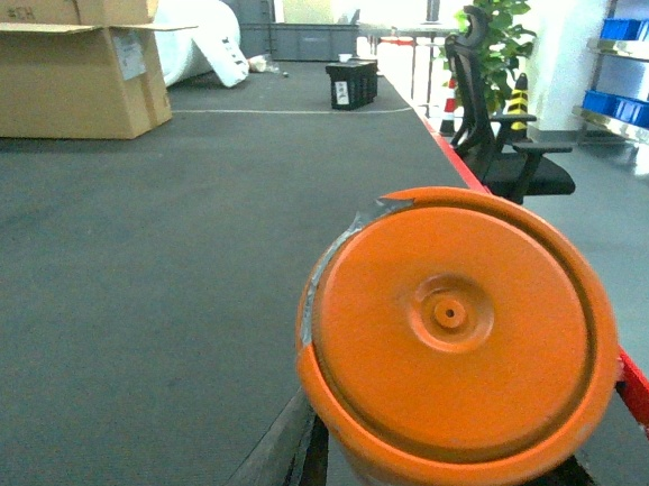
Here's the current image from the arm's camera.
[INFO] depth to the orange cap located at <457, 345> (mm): 64
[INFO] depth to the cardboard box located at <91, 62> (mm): 1019
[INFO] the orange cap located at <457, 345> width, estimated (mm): 45
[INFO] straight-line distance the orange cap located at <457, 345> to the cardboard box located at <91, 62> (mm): 1253
